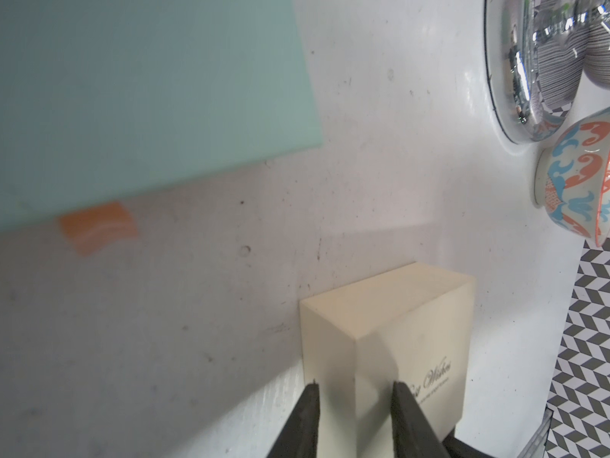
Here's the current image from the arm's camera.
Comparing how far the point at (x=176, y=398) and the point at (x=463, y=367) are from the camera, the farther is the point at (x=463, y=367).
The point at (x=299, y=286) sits 0.102 metres from the camera.
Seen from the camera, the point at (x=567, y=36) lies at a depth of 0.166 metres.
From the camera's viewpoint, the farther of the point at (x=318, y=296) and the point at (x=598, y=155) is the point at (x=598, y=155).
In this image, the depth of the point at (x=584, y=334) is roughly 0.446 metres.
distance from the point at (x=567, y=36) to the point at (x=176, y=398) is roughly 0.298 metres
